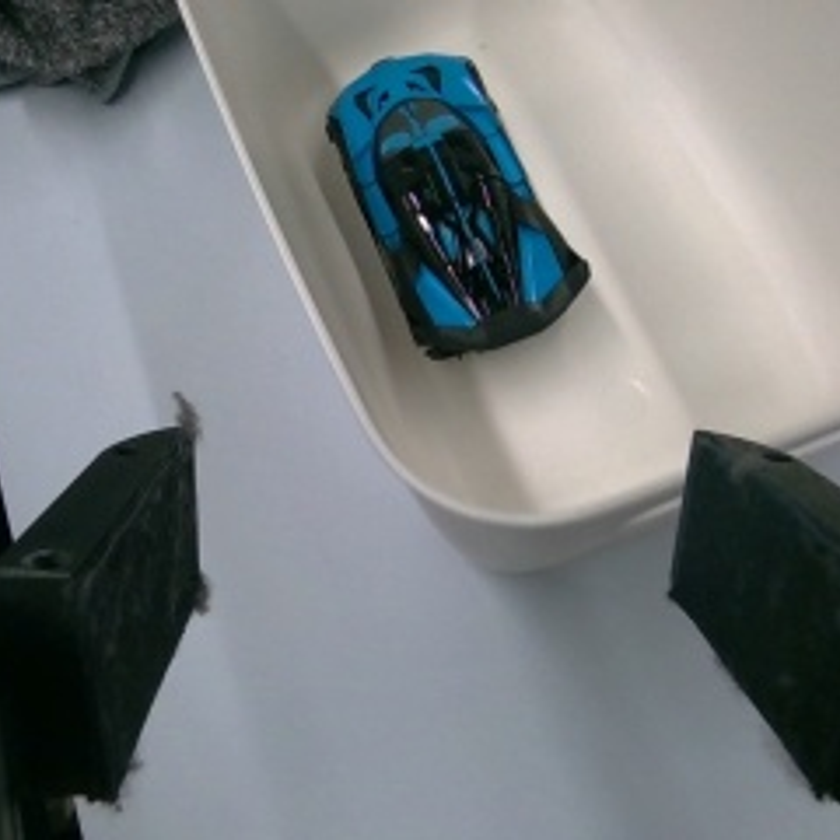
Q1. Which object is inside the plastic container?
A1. A toy car is inside the plastic container.

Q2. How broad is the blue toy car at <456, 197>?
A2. 6.5 cm

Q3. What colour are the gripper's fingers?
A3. The gripper's fingers are black.

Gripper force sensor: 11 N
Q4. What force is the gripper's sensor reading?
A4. The gripper's force sensor reads 11 N.

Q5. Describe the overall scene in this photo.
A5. A blue and black toy sports car sits inside an off-white plastic container on a pale, smooth surface. Two dark gripper fingers reach in from the left and right sides, and a piece of dark grey fabric is visible in the top left corner.

